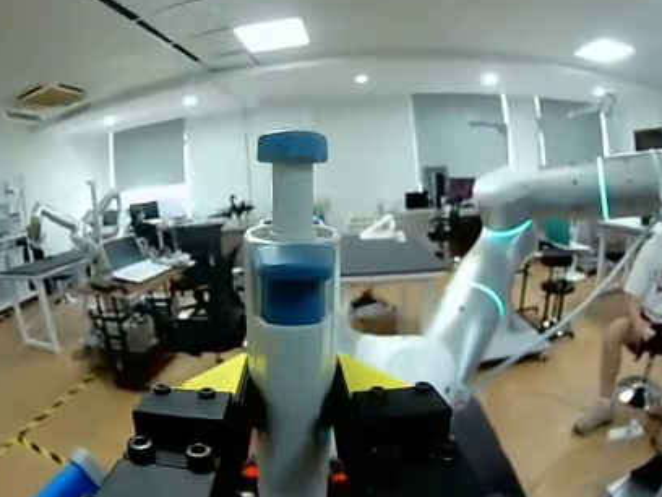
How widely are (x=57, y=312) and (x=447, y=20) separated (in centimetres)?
519.1

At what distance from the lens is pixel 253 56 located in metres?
3.168

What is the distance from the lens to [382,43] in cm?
306.5

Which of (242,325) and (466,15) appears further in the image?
(466,15)

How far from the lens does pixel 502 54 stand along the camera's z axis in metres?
3.178

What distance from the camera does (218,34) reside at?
247.4 centimetres

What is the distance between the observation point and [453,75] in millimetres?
3951

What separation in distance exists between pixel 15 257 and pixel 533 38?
262.99 inches

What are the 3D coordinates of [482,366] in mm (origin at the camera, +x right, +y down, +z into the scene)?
(1035, 793, 2077)

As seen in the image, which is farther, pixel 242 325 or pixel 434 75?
pixel 434 75

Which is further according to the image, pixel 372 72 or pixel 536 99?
pixel 536 99

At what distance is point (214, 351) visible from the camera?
1.654m

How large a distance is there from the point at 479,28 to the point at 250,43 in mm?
2178

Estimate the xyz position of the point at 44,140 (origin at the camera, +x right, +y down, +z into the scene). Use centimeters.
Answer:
(-436.8, -162.8, 375.6)

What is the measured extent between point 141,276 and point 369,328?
61.24 inches

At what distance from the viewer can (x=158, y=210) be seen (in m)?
5.209

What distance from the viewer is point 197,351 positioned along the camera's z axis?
1652mm
